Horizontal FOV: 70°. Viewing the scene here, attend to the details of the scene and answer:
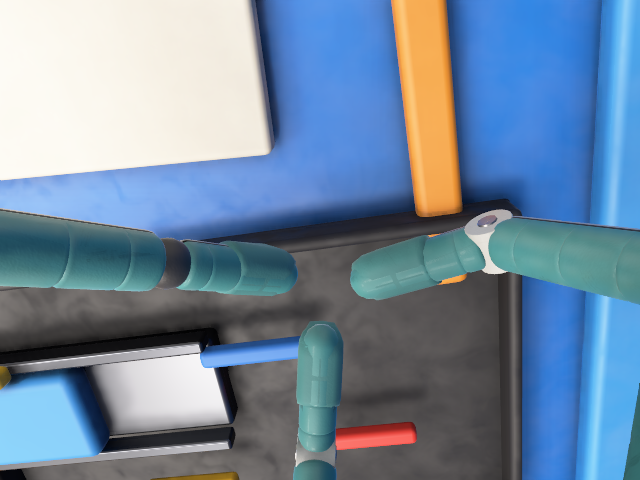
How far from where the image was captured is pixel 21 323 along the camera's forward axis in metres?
0.417

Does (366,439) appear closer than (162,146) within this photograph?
No

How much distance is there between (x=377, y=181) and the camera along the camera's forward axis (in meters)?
0.364

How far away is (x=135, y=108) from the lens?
326 mm

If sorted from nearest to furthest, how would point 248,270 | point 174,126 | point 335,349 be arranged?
point 248,270 → point 335,349 → point 174,126

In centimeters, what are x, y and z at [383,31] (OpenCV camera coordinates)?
(4.5, -14.8, 32.5)

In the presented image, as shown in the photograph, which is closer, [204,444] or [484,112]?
[484,112]

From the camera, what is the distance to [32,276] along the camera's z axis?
0.284 ft

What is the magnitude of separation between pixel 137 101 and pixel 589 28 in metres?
0.322

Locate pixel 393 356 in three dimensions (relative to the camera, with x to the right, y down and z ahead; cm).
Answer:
(6.7, 10.6, 41.4)

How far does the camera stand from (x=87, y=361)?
381 mm

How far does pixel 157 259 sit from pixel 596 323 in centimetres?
38.4

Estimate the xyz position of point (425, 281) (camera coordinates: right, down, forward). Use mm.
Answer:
(30, 12, 131)

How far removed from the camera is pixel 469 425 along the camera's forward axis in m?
0.439

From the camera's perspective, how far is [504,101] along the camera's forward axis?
0.339 metres

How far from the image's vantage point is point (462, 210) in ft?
1.150

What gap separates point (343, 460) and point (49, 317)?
12.31 inches

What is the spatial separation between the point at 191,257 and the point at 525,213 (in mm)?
324

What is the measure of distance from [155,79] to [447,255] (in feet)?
0.888

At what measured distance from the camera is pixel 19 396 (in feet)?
1.259

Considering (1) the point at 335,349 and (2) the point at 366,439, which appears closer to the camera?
(1) the point at 335,349

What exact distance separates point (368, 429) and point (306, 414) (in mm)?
279

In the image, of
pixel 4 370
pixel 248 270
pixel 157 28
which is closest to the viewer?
pixel 248 270
